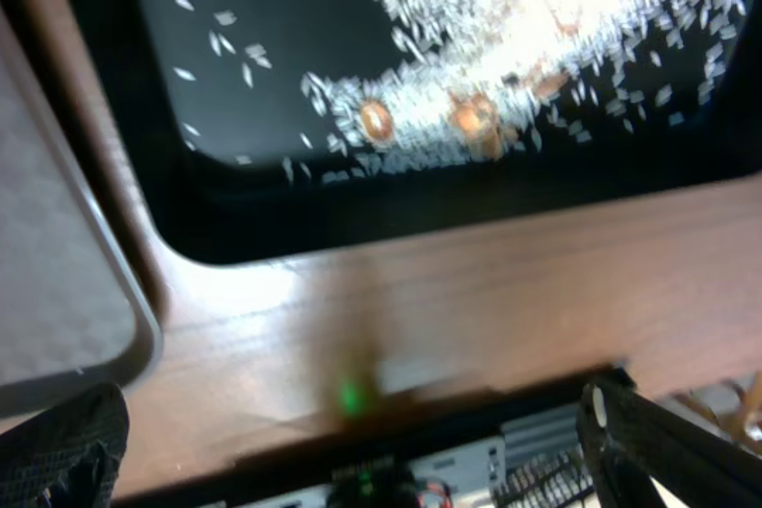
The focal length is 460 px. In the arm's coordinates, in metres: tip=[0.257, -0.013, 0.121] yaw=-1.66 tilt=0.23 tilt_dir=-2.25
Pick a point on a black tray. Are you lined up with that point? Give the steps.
Black tray: at (242, 210)
Going straight down, the gripper lands at: (288, 175)
Offset right in the picture ≈ -0.022 m
Offset up in the picture ≈ -0.013 m
Picture right, in the arm's axes = (cos(yaw), sin(yaw)) = (cos(-1.66), sin(-1.66)) = (-0.089, -0.996)
Picture up, in the arm's axes = (-sin(yaw), cos(yaw)) = (0.996, -0.089)
Move = offset right × picture right + offset up × picture up = -0.022 × (-0.089, -0.996) + (-0.013) × (0.996, -0.089) = (-0.011, 0.023) m
Target = tip + move = (0.257, -0.013) + (-0.011, 0.023) = (0.246, 0.010) m
Length of the move = √((-0.011)² + 0.023²) = 0.025 m
Lined up (within 0.02 m)? 0.025 ≥ 0.02, so no
